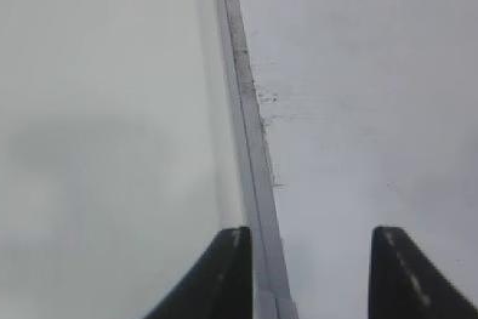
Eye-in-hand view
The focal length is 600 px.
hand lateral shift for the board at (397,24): 2.7 in to the right
